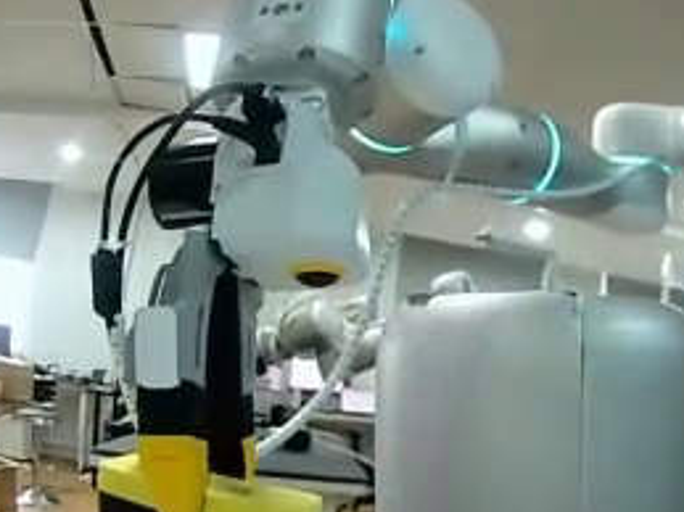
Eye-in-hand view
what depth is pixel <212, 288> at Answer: Roughly 25.5 cm.
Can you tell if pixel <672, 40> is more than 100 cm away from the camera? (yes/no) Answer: Yes.
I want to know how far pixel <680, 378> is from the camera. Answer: Roughly 6.6 cm.
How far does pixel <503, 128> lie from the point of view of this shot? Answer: Roughly 50.1 cm.
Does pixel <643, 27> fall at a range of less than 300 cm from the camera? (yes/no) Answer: Yes.
